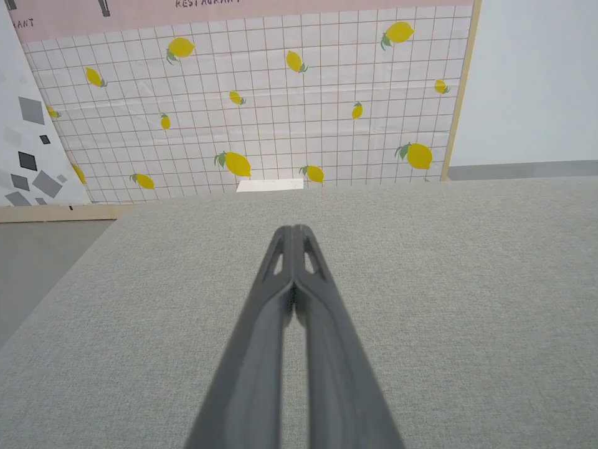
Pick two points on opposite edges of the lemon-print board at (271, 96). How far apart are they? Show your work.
Actual size ≈ 125.4 cm
Endpoints: (50, 113), (459, 83)
Apparent size = sqrt((459 - 50)^2 + (113 - 83)^2) = 410 px
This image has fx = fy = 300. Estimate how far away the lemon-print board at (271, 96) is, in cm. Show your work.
Depth = focal length * actual size / apparent size = 300 * 125.4 / 410 = 91.8 cm
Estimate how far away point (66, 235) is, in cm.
113.7
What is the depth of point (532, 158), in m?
1.127
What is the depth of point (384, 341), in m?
0.255
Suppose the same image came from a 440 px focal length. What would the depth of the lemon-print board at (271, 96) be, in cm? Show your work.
Depth = focal length * actual size / apparent size = 440 * 125.4 / 410 = 134.6 cm
